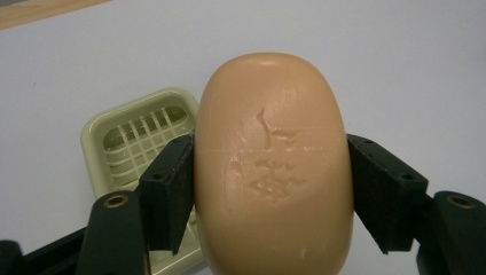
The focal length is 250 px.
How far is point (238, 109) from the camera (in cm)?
8.0
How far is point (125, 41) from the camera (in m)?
0.255
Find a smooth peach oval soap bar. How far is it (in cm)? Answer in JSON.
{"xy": [274, 186], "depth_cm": 7.3}
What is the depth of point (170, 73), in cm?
23.9
